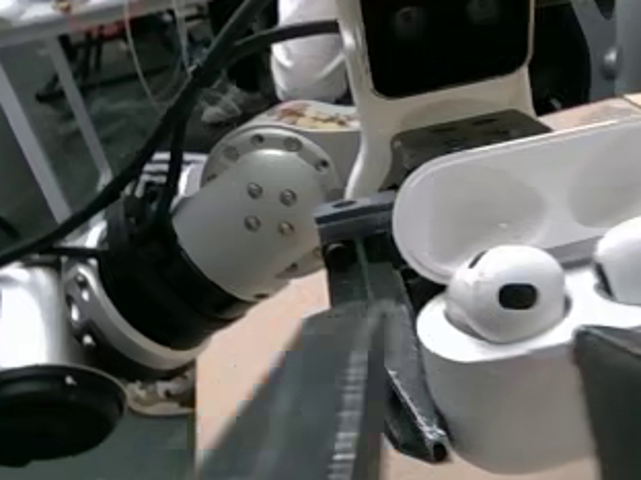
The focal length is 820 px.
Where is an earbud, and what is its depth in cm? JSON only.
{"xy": [508, 294], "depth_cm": 12.3}
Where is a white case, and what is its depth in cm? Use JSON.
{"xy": [549, 191], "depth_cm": 13.3}
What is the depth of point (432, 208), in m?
0.13
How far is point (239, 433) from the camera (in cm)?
6.8
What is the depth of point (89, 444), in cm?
32.5
